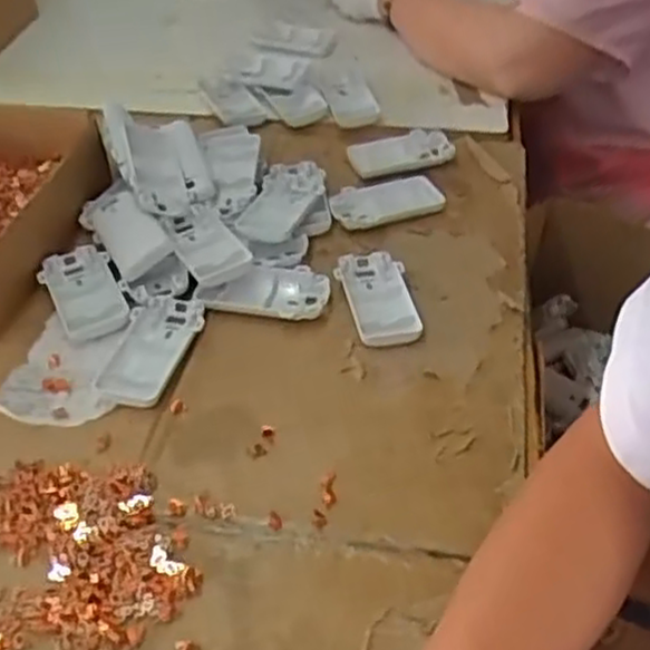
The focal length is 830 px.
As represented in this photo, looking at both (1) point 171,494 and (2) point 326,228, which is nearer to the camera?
(1) point 171,494

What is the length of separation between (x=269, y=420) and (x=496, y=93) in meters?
0.425

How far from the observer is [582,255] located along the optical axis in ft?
3.103

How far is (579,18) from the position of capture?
0.746 metres

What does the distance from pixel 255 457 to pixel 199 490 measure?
0.128ft

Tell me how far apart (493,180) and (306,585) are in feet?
1.332

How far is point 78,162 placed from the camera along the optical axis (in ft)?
2.140

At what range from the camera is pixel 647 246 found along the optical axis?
3.128ft

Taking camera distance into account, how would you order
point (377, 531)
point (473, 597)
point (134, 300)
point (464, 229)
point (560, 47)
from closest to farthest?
point (473, 597) < point (377, 531) < point (134, 300) < point (464, 229) < point (560, 47)

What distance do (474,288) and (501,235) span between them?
2.62 inches

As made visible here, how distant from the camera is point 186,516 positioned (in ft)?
1.596

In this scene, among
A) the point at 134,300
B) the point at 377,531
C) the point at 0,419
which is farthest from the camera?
the point at 134,300

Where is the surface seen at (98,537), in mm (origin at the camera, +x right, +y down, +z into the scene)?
(-125, 118, 477)

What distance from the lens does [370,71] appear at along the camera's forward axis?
0.832 m

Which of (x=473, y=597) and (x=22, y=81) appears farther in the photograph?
(x=22, y=81)

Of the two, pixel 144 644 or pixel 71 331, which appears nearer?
pixel 144 644

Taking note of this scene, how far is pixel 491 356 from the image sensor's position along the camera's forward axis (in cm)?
57.2

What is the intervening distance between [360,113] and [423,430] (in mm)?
366

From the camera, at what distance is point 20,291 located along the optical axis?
2.062ft

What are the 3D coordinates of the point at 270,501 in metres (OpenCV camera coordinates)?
(-0.031, 0.103, 0.493)

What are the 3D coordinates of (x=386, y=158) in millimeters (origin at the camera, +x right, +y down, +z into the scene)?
(54, -146, 726)

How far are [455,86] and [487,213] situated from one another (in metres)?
0.173

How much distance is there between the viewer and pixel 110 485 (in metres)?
0.499
